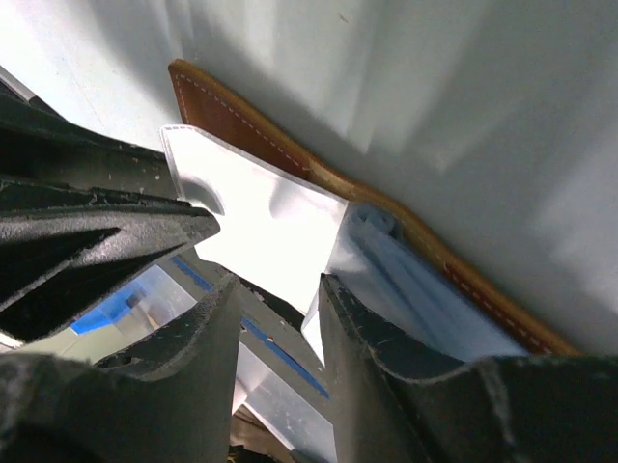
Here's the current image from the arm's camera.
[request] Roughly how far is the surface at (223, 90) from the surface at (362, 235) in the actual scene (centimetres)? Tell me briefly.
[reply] About 5.9 cm, straight-line.
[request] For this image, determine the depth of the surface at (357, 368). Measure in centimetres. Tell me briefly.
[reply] Close to 7.7 cm.
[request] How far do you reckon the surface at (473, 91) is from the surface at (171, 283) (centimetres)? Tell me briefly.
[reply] About 36.7 cm apart.
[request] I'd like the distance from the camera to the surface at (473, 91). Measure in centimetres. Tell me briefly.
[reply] Close to 7.6 cm.
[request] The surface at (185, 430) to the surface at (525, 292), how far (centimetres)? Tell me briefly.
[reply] About 8.1 cm.
